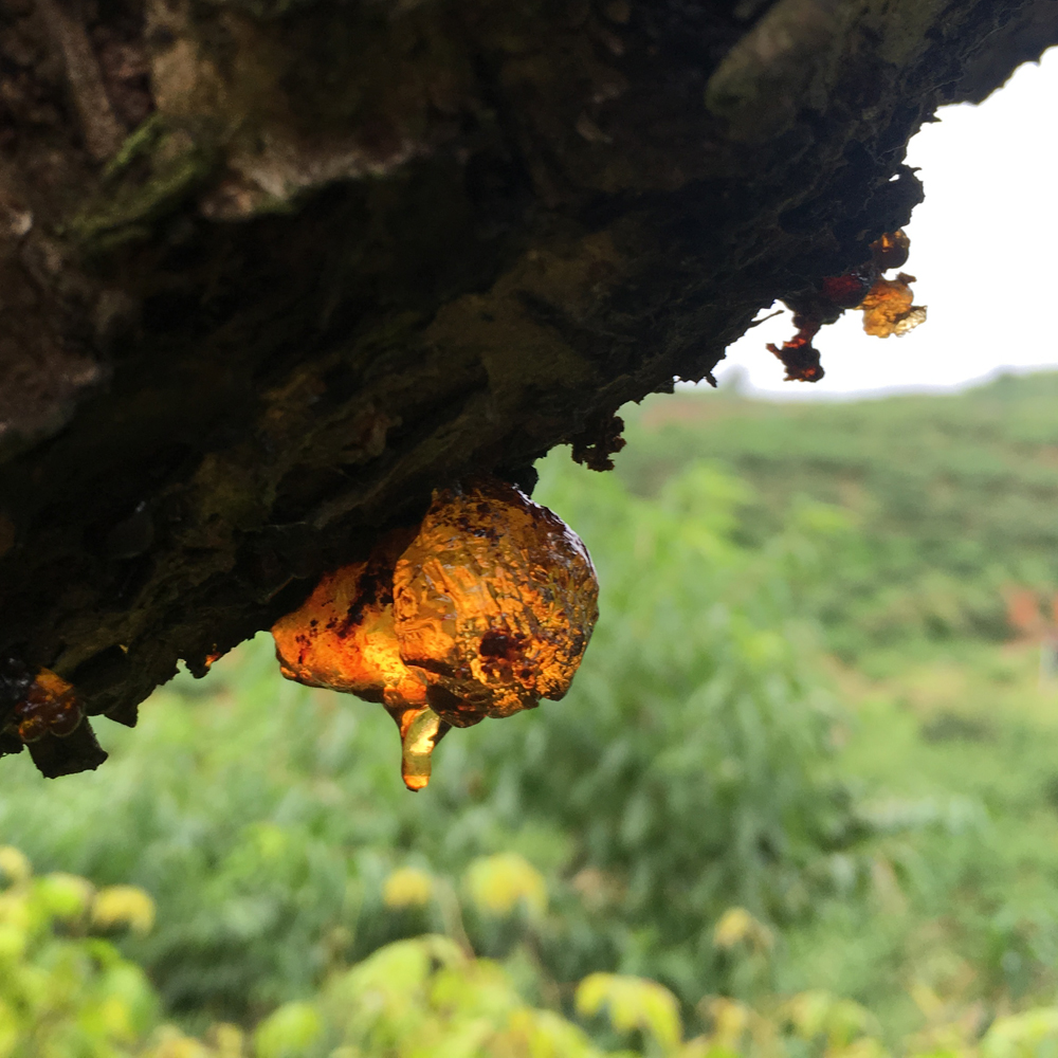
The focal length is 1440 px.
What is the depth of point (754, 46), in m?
0.146
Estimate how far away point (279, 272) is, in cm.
14.8
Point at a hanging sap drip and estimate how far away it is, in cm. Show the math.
Position in the image: (450, 618)
Edge pixels: (288, 678), (589, 558)
Span in the image = √((589 − 288)² + (678 − 558)²) = 324 px
Real span ≈ 4.3 cm
Depth = focal length × real span / span in the image = 1440 × 4.3 / 324 = 19.1 cm
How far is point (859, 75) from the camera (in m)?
0.162
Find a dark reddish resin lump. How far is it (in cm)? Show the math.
Position in the image: (853, 295)
Edge pixels: (781, 360), (910, 247)
Span in the image = √((910 − 781)² + (360 − 247)²) = 171 px
Real span ≈ 2.4 cm
Depth = focal length × real span / span in the image = 1440 × 2.4 / 171 = 20.2 cm
